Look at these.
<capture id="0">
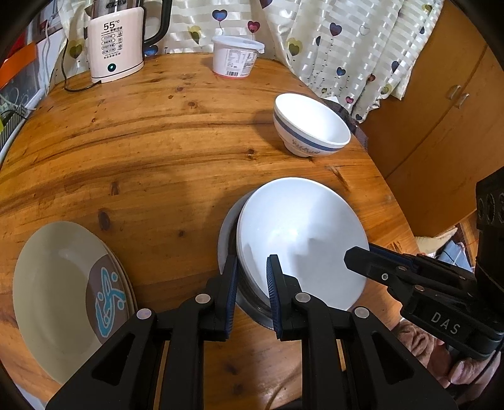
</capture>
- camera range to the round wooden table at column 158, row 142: 219 millimetres.
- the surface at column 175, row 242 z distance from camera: 168 millimetres.
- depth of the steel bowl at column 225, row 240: 136 millimetres.
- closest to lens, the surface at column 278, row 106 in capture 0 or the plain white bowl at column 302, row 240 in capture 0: The plain white bowl at column 302, row 240 in capture 0.
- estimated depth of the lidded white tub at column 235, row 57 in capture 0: 305 millimetres.
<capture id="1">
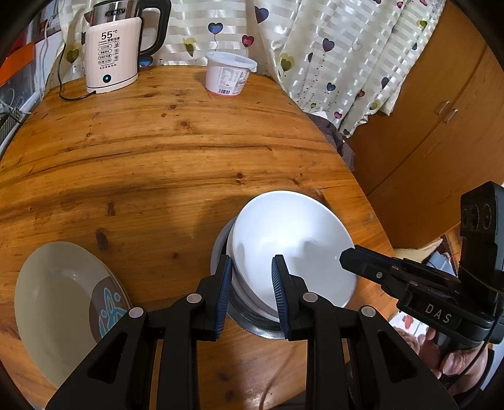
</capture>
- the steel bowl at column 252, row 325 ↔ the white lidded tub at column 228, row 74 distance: 428 millimetres.
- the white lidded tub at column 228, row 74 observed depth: 331 millimetres.
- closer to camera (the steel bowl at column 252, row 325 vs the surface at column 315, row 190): The steel bowl at column 252, row 325.
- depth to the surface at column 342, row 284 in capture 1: 142 millimetres.
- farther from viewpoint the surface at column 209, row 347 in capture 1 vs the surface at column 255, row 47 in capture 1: The surface at column 255, row 47 in capture 1.
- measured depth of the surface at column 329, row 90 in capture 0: 768 millimetres.
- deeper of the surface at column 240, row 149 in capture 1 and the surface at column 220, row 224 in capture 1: The surface at column 240, row 149 in capture 1.
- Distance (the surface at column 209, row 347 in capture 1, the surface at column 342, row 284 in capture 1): 134 millimetres.
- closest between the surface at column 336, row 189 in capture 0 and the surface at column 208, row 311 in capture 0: The surface at column 208, row 311 in capture 0.
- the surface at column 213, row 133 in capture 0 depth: 248 millimetres.
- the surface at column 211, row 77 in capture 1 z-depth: 346 millimetres.
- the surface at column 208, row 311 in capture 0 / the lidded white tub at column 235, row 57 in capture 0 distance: 428 millimetres.
